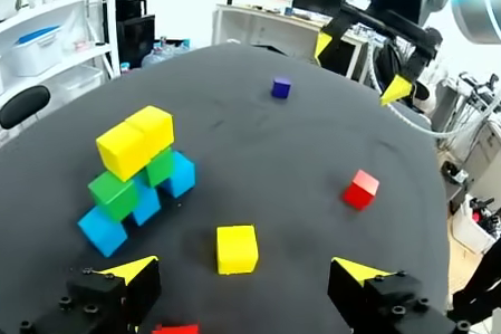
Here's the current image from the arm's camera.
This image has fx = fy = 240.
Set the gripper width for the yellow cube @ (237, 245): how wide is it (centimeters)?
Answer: 3.0
